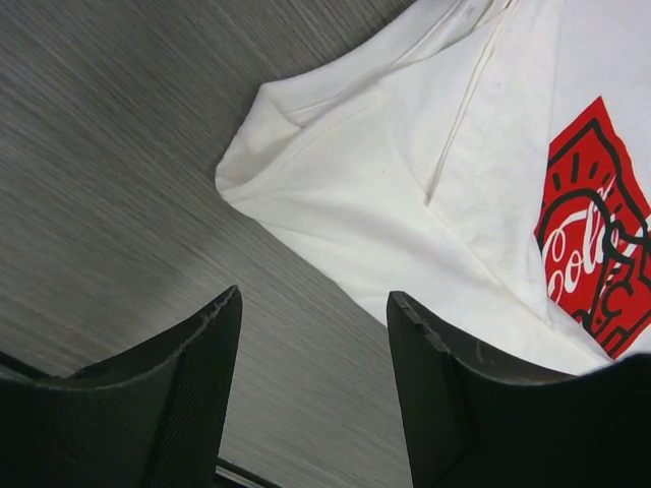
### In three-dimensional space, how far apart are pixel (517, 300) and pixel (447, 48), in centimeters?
20.9

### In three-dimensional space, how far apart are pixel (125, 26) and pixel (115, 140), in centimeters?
5.8

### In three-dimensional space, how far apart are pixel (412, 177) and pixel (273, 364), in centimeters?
16.7

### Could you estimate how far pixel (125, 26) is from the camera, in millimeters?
204

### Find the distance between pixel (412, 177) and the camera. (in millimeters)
277

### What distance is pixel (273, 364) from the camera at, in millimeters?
290

